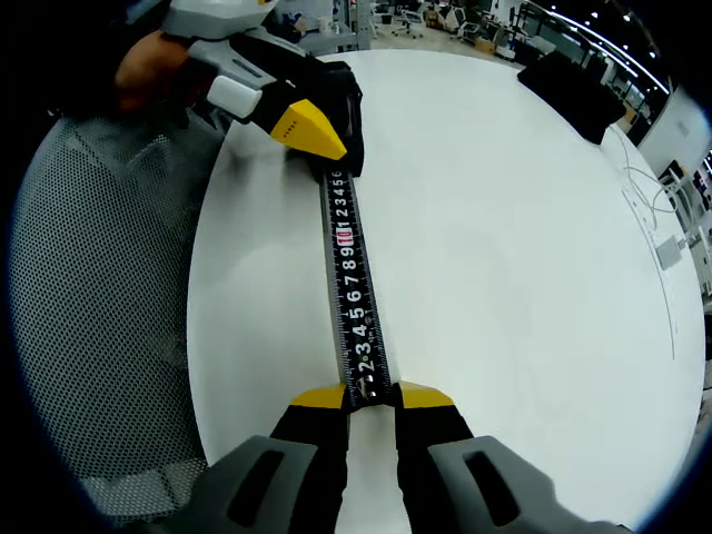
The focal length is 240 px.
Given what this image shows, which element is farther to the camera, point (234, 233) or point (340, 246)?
point (234, 233)

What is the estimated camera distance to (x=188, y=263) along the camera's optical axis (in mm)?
164

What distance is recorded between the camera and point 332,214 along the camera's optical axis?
15.2 centimetres

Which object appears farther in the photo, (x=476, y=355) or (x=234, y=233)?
(x=234, y=233)

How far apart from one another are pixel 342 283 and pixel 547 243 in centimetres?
17.2

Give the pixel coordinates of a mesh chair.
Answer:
(101, 335)

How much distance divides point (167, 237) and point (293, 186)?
130mm

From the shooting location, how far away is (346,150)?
0.491ft

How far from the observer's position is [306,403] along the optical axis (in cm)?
8.4

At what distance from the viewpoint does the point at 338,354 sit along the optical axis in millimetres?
131

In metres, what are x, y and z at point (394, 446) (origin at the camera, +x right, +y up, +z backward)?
(0.017, -0.101, -0.110)

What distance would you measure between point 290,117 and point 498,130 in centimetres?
23.8

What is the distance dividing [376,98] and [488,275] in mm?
244

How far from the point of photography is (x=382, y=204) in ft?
0.556

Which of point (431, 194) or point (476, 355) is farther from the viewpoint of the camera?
point (431, 194)

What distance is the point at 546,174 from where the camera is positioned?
0.186 m

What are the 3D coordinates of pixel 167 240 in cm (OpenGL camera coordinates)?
(-18.0, 3.0, -15.8)

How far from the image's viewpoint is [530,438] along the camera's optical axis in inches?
4.03
